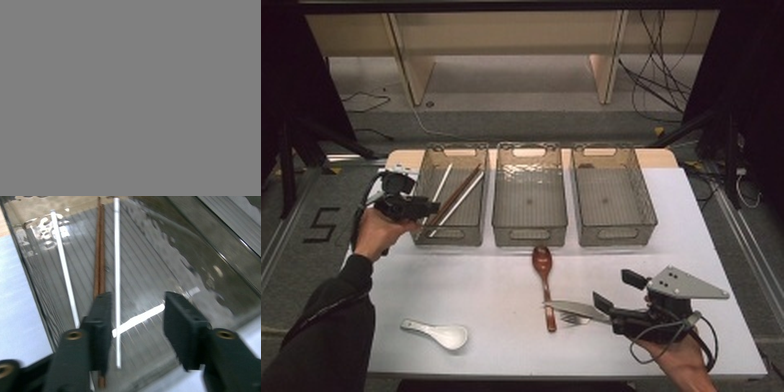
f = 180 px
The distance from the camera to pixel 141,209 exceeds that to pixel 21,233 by 42 mm.
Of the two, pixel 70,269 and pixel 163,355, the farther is pixel 70,269.
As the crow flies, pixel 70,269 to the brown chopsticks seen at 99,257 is 39 mm.
